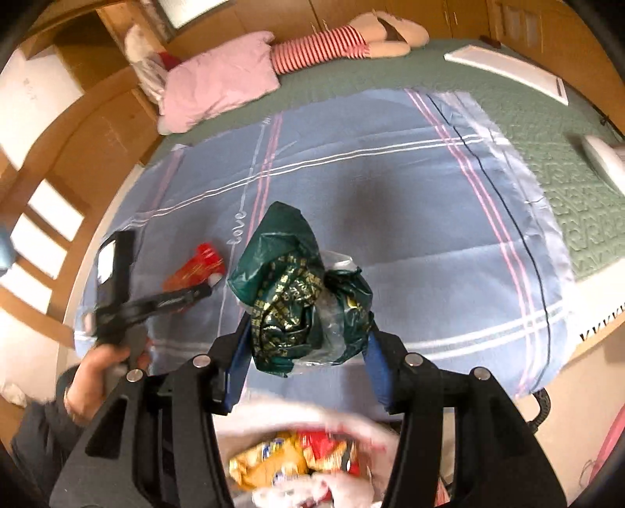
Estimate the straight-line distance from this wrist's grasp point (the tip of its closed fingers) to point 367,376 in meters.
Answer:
0.127

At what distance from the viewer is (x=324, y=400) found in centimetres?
20.8

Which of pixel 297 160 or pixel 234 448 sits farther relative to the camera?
pixel 297 160

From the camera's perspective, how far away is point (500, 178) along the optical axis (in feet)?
0.847

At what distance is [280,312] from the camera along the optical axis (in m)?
0.101

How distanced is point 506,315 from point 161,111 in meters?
1.415

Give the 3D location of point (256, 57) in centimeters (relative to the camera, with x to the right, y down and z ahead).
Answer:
(-21.0, -77.8, 70.1)

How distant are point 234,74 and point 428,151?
0.798 metres

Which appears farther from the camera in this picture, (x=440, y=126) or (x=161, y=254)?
(x=161, y=254)

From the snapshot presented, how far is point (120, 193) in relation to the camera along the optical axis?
0.700 m

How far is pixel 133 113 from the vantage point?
0.725 m

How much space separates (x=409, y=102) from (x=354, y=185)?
28.0cm

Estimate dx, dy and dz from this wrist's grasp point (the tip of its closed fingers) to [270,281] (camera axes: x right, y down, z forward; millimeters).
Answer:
(-19, -24, -24)

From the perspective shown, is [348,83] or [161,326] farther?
[348,83]

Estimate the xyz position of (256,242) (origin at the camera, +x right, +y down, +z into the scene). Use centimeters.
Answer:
(-2.4, -0.5, 10.9)

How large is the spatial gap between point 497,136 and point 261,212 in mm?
446

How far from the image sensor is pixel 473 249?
0.756ft

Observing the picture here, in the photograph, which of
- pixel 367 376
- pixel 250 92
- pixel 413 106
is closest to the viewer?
pixel 367 376

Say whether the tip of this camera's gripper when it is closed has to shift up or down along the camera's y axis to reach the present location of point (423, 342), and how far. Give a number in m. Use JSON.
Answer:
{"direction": "down", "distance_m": 0.051}

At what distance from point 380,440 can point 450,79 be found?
784mm

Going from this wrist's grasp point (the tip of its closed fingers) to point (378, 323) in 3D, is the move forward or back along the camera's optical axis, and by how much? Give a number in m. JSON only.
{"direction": "forward", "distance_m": 0.101}

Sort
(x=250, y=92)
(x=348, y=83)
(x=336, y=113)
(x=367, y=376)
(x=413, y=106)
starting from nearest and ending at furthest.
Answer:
(x=367, y=376) → (x=413, y=106) → (x=336, y=113) → (x=348, y=83) → (x=250, y=92)

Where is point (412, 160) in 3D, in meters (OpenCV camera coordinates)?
(0.158, -0.143, 0.327)

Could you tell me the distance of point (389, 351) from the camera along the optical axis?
83mm

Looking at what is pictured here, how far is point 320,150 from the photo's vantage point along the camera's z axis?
1.337 ft

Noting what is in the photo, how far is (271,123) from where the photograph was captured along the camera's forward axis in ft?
1.770

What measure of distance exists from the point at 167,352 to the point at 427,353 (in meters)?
0.338
